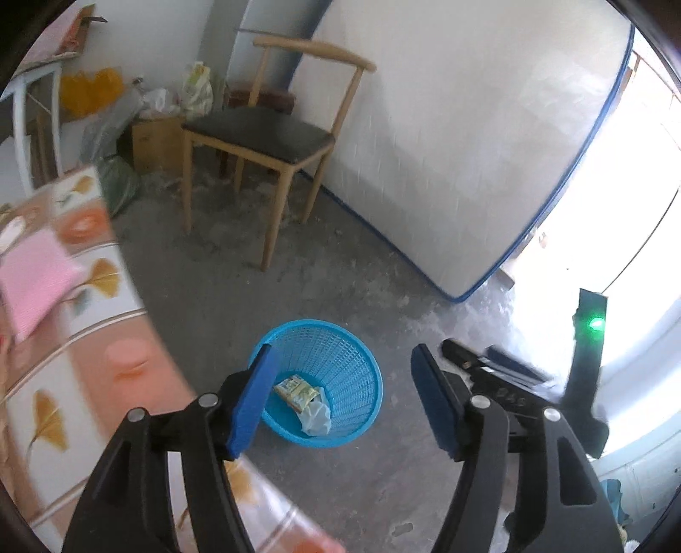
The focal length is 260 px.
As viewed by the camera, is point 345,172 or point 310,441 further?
point 345,172

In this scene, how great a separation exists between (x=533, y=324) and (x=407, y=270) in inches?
38.04

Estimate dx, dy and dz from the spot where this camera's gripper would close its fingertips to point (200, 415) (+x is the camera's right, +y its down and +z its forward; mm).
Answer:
(-44, 7, -64)

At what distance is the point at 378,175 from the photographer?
106.8 cm

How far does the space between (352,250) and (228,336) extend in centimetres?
61.2

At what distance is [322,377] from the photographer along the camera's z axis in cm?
60.6

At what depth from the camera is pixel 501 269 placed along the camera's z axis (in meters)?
1.438

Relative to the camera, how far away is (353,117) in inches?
40.05

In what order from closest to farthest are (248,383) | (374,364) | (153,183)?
(248,383) < (374,364) < (153,183)

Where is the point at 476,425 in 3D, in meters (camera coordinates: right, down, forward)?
(0.042, 0.043, 0.064)

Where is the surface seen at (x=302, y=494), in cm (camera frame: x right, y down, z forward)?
(-8.3, 47.2, 44.6)

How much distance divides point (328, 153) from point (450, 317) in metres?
0.794

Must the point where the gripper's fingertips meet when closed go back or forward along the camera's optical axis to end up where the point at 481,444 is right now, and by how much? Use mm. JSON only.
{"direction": "back", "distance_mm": 77}

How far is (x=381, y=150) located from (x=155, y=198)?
39.22 inches

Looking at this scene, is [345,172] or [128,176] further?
[345,172]

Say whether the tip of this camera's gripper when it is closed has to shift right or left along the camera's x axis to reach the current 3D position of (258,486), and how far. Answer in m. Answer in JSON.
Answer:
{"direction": "left", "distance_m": 0.052}

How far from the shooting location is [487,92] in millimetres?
643

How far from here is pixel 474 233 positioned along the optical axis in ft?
2.995

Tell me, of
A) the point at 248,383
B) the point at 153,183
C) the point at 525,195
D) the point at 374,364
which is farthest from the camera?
the point at 153,183

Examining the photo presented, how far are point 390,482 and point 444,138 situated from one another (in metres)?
1.143

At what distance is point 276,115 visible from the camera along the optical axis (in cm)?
74.2

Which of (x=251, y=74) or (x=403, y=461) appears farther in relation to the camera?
(x=251, y=74)

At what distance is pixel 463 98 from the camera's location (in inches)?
27.85

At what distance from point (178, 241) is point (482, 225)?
1.121 m

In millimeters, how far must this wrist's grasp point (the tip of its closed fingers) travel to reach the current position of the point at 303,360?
485

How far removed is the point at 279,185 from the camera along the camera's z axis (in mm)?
601

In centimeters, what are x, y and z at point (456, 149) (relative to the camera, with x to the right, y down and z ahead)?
(44.1, -50.9, 81.9)
